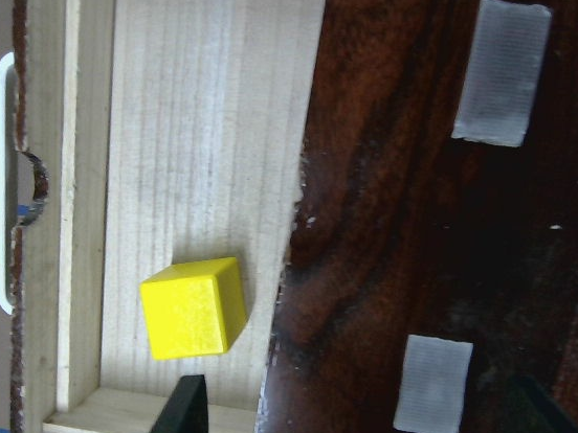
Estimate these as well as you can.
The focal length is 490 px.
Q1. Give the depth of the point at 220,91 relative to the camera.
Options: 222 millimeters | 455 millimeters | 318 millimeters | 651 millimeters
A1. 318 millimeters

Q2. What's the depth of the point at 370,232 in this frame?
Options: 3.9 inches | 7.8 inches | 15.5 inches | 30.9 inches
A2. 7.8 inches

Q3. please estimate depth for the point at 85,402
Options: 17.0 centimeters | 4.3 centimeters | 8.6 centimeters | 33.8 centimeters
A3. 33.8 centimeters

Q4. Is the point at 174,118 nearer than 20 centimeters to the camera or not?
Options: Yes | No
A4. No

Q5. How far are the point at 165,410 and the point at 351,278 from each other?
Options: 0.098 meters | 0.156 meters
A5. 0.098 meters

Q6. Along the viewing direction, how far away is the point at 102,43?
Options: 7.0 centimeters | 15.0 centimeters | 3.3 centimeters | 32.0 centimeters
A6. 32.0 centimeters

